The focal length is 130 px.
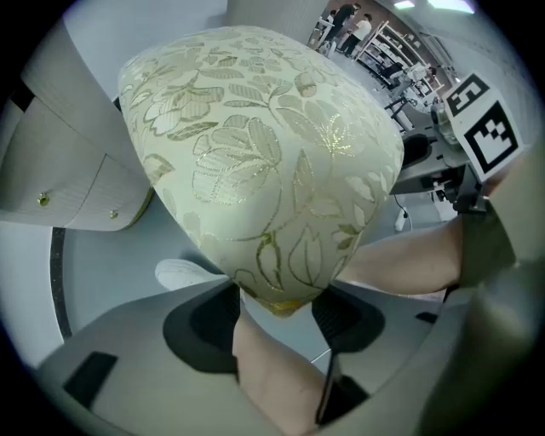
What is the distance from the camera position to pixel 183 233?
416 mm

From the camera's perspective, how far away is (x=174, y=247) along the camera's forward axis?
0.395m
